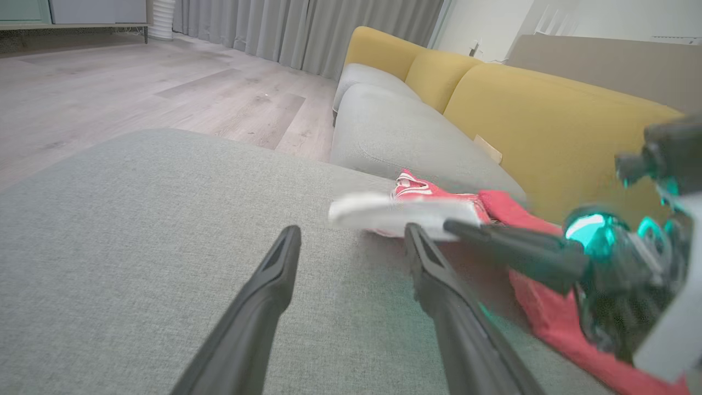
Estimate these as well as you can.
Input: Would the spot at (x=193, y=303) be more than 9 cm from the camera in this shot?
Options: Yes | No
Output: Yes
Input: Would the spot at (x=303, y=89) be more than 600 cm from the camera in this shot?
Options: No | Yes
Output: No
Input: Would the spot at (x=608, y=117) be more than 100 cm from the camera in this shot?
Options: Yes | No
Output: No
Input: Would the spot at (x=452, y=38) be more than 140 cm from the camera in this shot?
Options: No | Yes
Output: Yes
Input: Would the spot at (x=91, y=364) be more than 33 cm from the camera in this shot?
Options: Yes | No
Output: No
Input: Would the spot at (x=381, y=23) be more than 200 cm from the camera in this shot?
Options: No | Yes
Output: Yes
